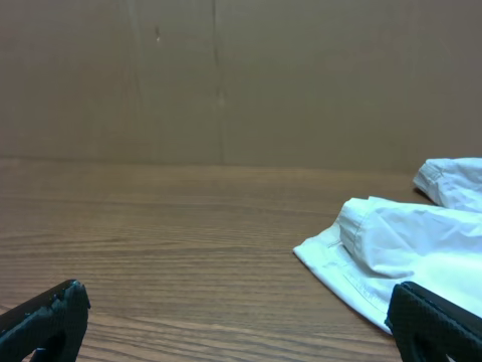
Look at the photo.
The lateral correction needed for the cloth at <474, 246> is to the right.
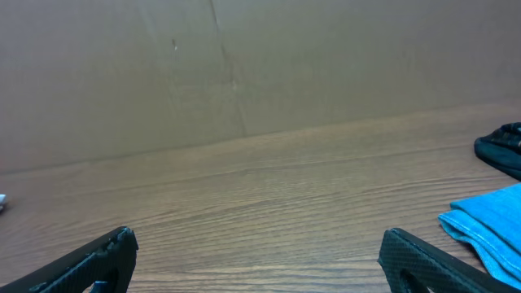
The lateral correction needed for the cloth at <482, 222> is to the right.
